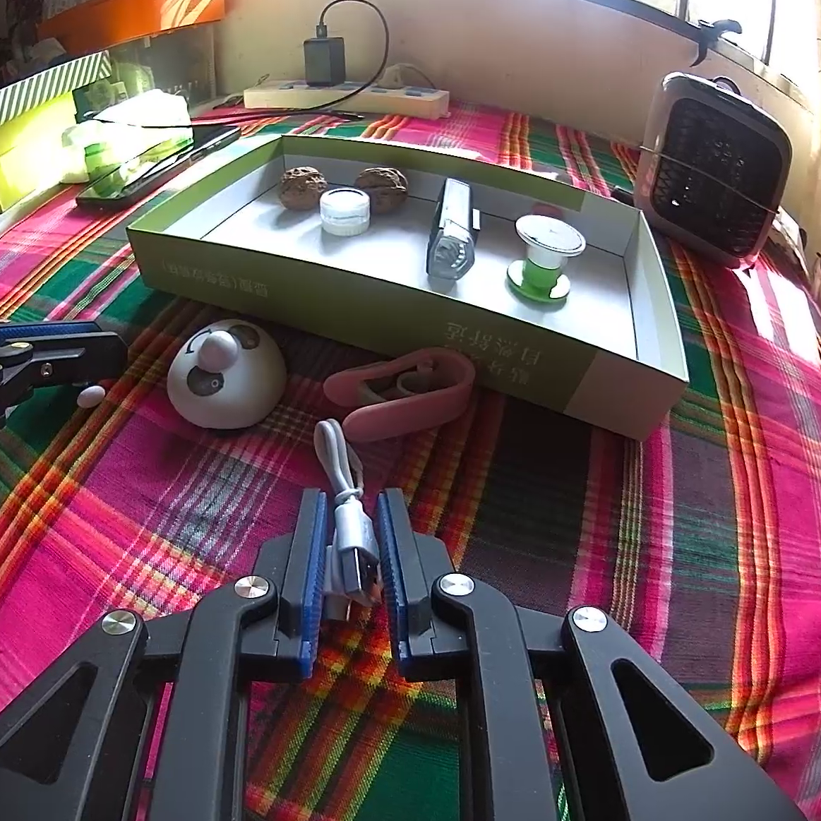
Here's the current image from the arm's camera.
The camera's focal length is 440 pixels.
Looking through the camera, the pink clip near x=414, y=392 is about 150 millimeters away.
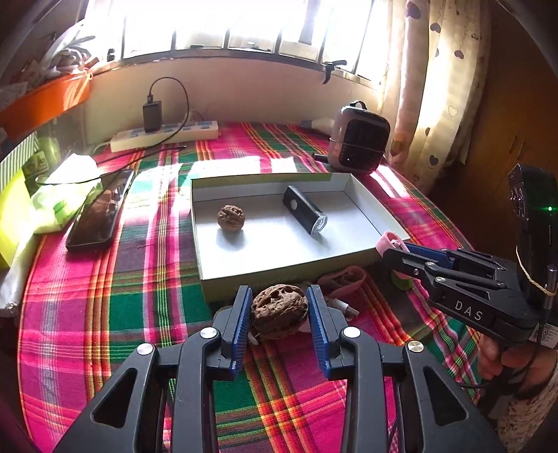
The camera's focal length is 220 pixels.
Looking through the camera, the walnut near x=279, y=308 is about 102 millimeters away.
